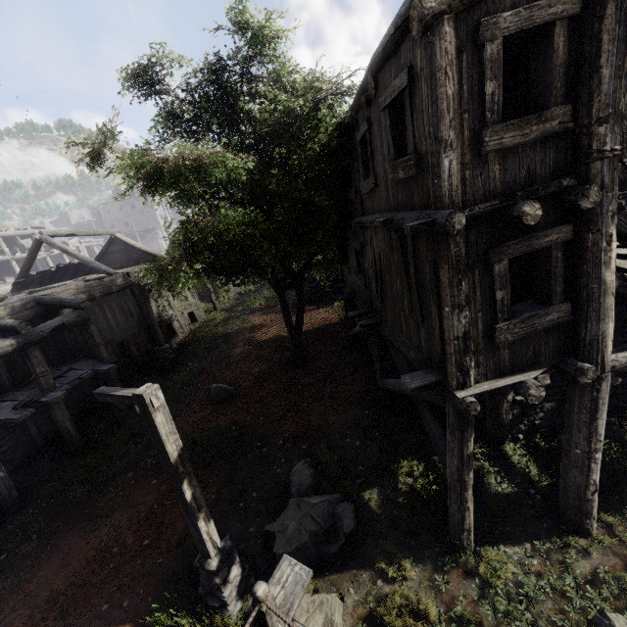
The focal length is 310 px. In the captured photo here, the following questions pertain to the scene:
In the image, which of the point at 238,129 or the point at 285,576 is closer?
the point at 285,576

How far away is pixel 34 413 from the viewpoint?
1263 centimetres

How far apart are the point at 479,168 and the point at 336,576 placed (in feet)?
25.3

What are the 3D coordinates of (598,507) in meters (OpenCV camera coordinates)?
(5.76, 3.94, 6.35)

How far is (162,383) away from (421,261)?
14556 mm

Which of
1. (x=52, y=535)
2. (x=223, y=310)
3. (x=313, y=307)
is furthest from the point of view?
(x=223, y=310)

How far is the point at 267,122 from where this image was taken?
9.77m

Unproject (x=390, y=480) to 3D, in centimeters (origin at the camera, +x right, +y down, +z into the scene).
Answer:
(193, 418, 785)

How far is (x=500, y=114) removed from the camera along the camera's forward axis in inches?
167

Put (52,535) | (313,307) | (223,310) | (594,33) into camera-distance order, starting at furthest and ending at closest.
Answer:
1. (223,310)
2. (313,307)
3. (52,535)
4. (594,33)

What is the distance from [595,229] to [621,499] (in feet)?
18.9

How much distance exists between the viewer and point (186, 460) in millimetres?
5398

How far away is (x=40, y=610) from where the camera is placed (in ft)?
22.5

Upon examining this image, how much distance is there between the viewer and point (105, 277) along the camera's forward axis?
59.4 ft

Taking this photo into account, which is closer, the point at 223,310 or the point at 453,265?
the point at 453,265

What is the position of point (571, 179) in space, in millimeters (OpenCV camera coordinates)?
(3705, -1920, 4500)

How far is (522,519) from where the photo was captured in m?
6.41

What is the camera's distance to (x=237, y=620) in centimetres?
593

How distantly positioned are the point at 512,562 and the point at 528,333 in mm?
4289

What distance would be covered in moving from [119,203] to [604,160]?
65.7 m

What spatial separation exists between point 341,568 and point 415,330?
5.02 meters

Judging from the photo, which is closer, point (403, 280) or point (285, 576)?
point (285, 576)

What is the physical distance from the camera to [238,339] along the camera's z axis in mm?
18969
